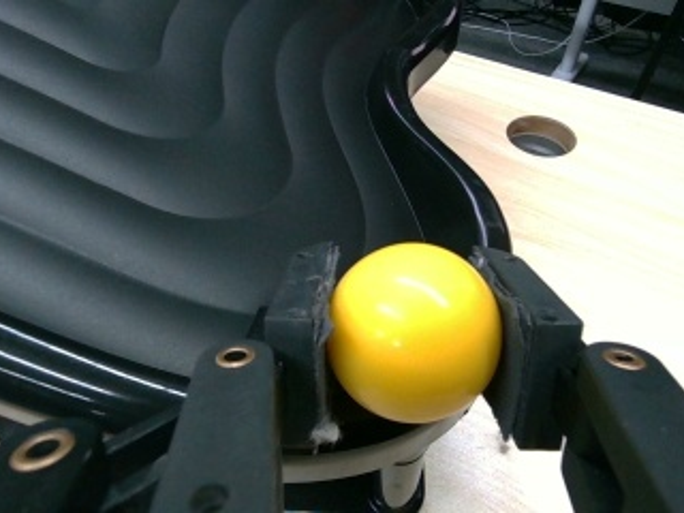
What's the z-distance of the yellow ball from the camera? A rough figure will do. Roughly 8 cm
